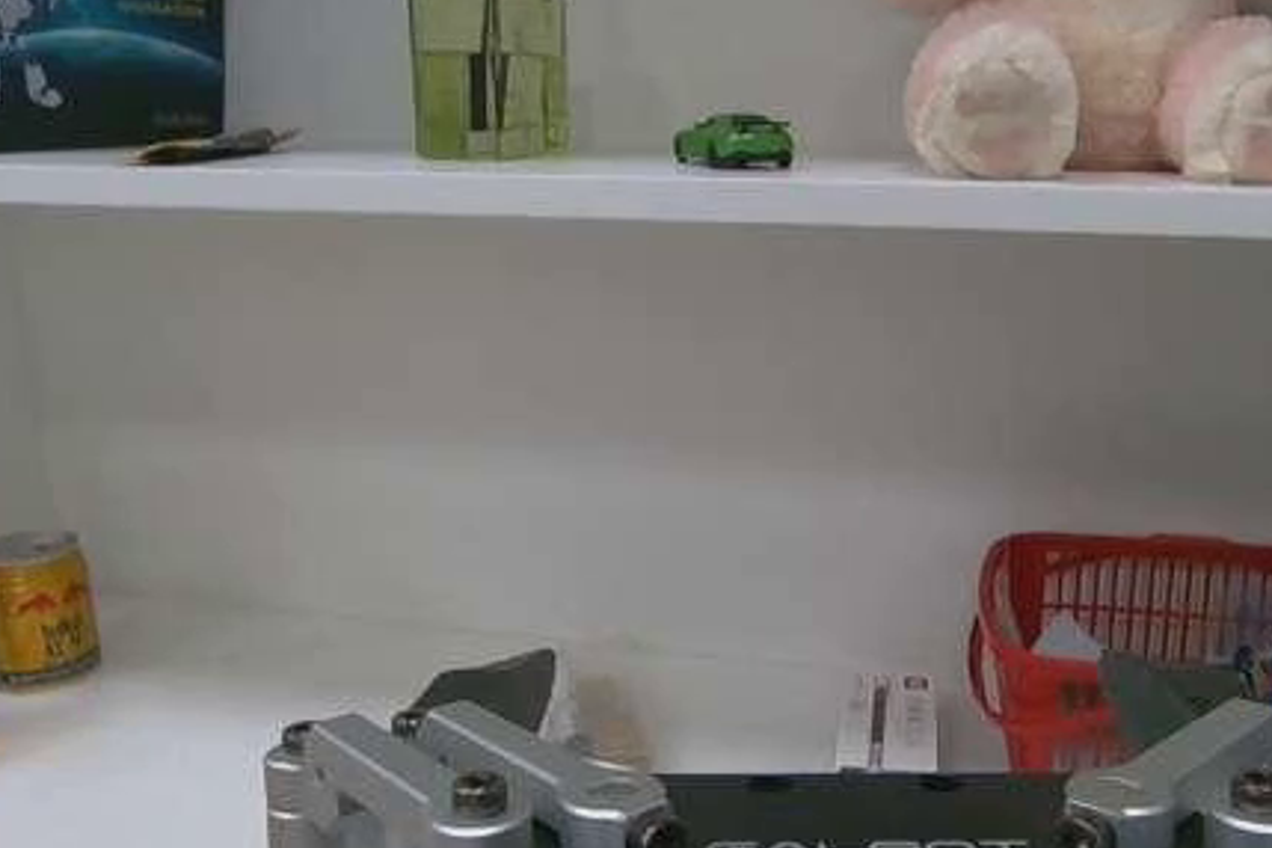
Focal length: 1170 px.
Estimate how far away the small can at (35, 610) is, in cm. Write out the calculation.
True size ≈ 9.6 cm
Edge pixels: (23, 536), (48, 682)
Apparent size = √((48 − 23)² + (682 − 536)²) = 148 px
Depth = focal length × true size ÷ apparent size = 1170 × 9.6 ÷ 148 = 75.9 cm
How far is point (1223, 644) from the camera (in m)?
0.71
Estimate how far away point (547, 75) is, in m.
0.63
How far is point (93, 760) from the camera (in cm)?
68.0
